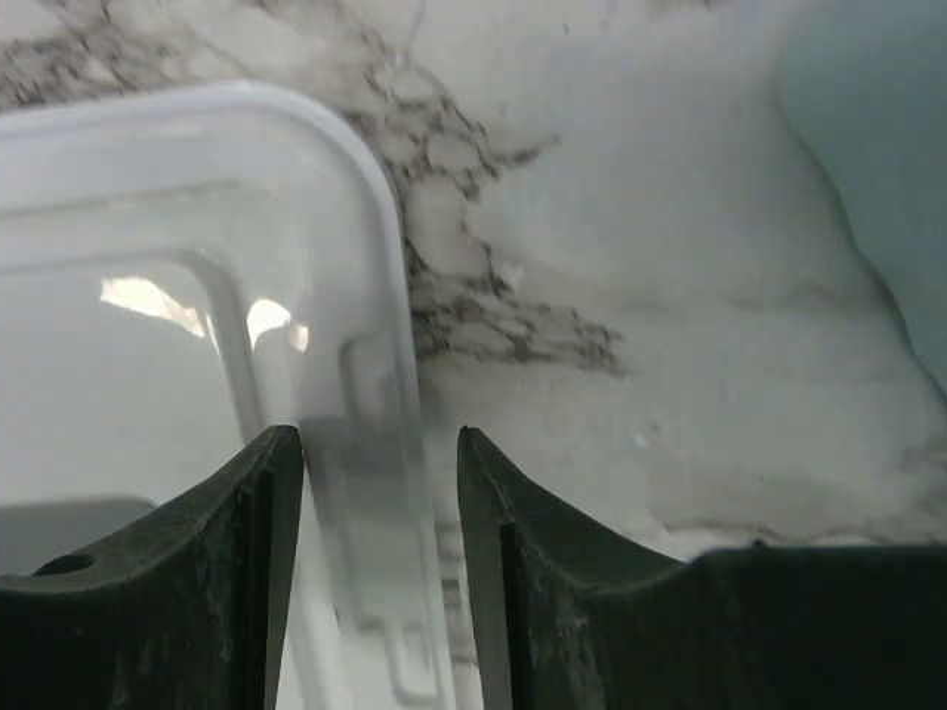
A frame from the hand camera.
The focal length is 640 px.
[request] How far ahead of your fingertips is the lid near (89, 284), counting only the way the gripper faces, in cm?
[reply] 3.2
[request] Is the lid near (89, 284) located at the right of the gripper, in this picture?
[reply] No
